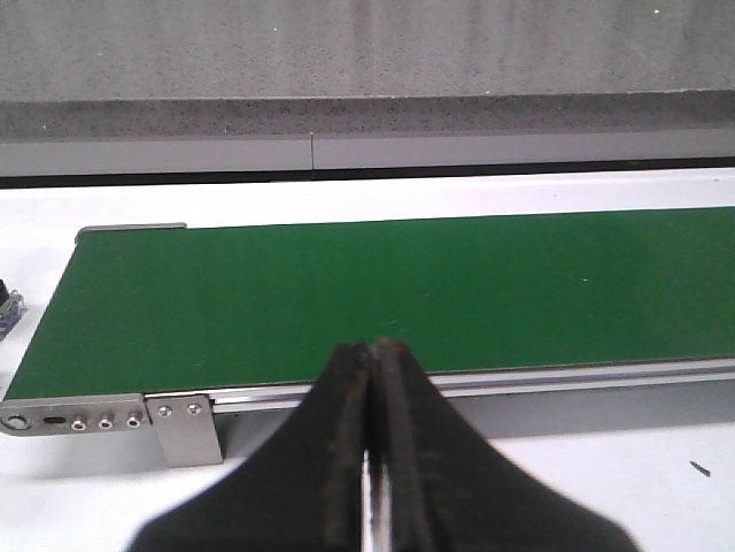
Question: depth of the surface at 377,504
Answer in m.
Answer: About 0.100 metres.

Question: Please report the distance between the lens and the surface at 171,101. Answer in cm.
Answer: 53.3 centimetres from the camera.

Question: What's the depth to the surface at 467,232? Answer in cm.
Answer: It's about 43.0 centimetres away.

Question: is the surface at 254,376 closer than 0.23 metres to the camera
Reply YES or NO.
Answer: NO

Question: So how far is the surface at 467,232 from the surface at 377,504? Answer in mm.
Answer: That's roughly 343 millimetres.

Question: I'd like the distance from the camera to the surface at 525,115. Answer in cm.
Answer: It's roughly 57.0 centimetres from the lens.

